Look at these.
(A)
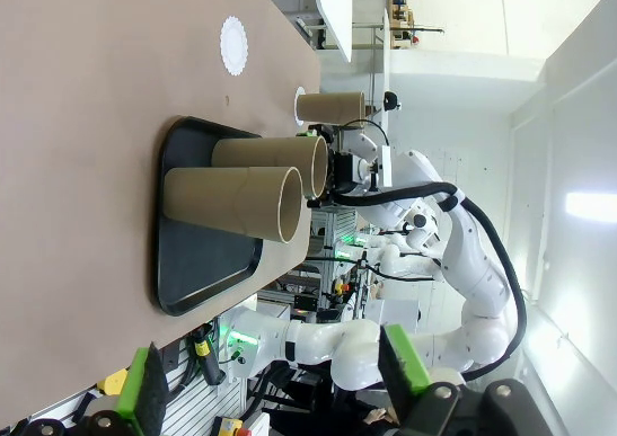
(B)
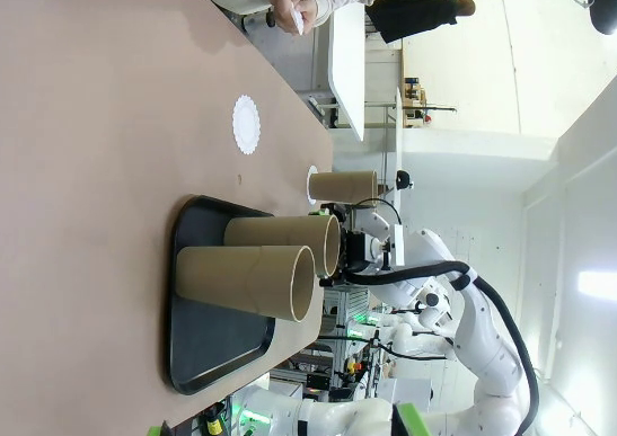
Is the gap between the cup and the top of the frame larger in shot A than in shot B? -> no
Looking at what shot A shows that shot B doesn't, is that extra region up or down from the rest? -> down
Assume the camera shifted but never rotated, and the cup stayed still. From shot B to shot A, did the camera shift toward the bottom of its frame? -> yes
